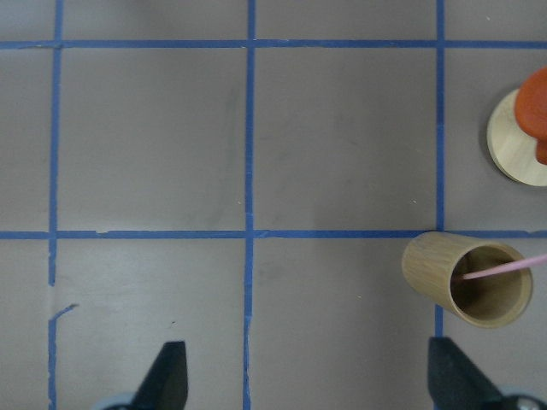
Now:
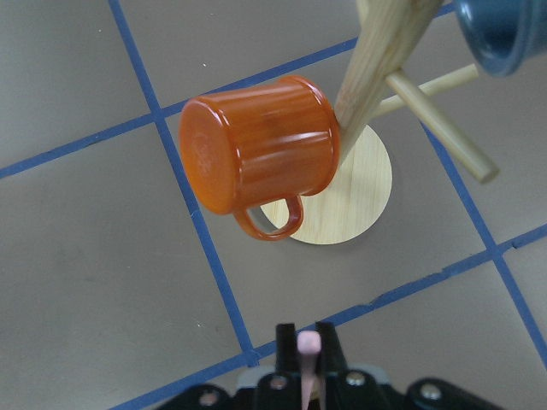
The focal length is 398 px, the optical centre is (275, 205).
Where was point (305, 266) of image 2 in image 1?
[499, 192]
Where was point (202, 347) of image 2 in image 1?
[412, 216]
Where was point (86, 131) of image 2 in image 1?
[385, 35]
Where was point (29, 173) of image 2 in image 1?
[335, 51]
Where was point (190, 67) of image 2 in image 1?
[476, 15]
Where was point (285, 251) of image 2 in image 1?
[490, 176]
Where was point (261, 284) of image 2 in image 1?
[466, 192]
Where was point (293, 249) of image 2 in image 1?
[496, 177]
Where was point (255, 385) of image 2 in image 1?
on the gripper
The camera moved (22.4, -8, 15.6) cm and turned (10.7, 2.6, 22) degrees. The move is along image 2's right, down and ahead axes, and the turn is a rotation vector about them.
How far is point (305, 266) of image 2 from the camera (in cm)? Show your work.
In image 1: (499, 192)
Lens distortion: small
Corrected for the turn = (499, 192) rotated by (-10.7, -2.6, -22) degrees = (468, 187)
Parallax in x = 468 - 305 = 163 px
Pixels from centre = 468 - 275 = 193 px
Depth = (focal length * move right - pixels from centre * move ahead) / parallax = (398 * 22.4 - 193 * 15.6) / 163 = (8915.2 - 3010.8) / 163 = 5904.4 / 163 = 36.2 cm
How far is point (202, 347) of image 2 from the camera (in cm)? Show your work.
In image 1: (412, 216)
Lens distortion: small
Corrected for the turn = (412, 216) rotated by (-10.7, -2.6, -22) degrees = (402, 240)
Parallax in x = 402 - 202 = 200 px
Pixels from centre = 402 - 275 = 127 px
Depth = (focal length * move right - pixels from centre * move ahead) / parallax = (398 * 22.4 - 127 * 15.6) / 200 = (8915.2 - 1981.2) / 200 = 6934 / 200 = 34.7 cm
